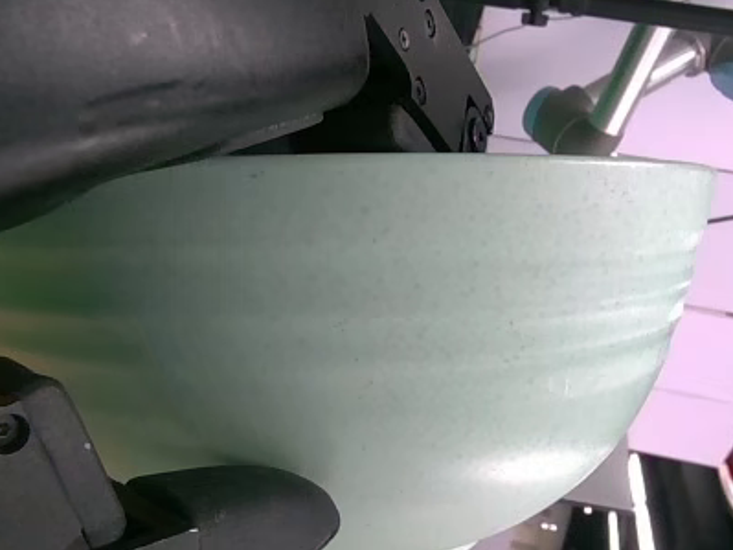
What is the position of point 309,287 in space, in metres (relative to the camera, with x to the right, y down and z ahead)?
(-0.007, 0.002, 0.094)

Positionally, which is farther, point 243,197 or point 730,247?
point 730,247

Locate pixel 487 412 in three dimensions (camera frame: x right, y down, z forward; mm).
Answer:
(18, 20, 104)

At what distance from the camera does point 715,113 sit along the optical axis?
166.6 centimetres

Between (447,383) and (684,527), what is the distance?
5676mm

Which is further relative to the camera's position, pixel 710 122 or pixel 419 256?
pixel 710 122

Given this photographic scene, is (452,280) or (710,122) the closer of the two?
(452,280)

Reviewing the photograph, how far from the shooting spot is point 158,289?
98 mm

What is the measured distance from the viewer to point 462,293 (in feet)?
0.313

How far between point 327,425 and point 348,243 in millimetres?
27

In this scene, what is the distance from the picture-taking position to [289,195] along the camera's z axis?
89 mm

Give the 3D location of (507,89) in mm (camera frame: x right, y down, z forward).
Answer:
(330, -432, 1685)

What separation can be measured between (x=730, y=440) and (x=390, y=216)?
7.819ft

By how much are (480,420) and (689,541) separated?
18.183ft

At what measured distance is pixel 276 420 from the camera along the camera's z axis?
103mm

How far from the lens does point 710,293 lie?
1872 millimetres

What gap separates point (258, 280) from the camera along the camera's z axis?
0.094 metres

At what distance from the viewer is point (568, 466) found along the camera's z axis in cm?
11.7

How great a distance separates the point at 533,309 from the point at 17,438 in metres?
0.065

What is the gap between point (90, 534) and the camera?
0.248 feet
